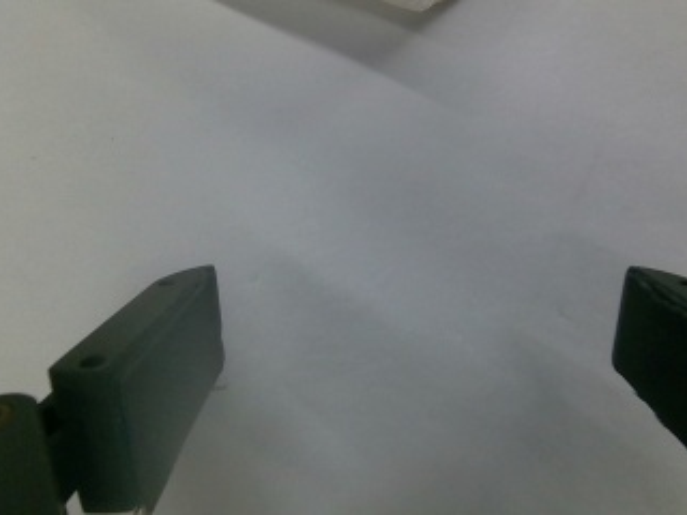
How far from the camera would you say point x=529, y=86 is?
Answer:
Around 155 millimeters
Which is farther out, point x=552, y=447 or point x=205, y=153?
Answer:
Point x=205, y=153
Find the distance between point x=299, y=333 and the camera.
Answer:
Around 126 millimeters
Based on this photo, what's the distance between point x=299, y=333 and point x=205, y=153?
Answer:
Around 64 millimeters
